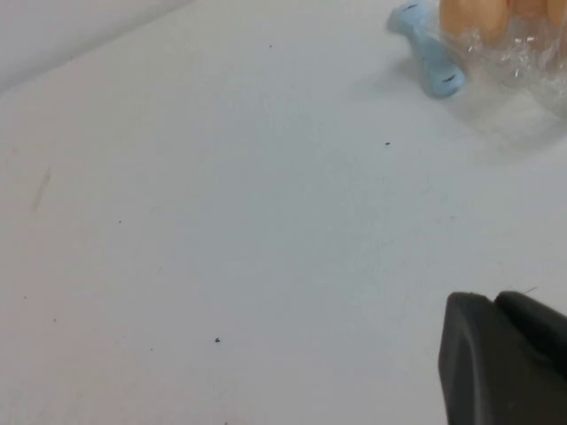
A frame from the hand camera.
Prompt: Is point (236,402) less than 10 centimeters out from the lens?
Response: No.

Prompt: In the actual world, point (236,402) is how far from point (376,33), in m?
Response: About 0.337 meters, straight-line.

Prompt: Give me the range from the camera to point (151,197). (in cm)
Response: Looks like 41.6 centimeters.

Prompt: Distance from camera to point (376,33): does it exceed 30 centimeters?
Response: Yes.

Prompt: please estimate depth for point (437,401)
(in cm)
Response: The depth is 22.4 centimeters.

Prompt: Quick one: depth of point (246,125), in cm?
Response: Looks like 44.1 centimeters.

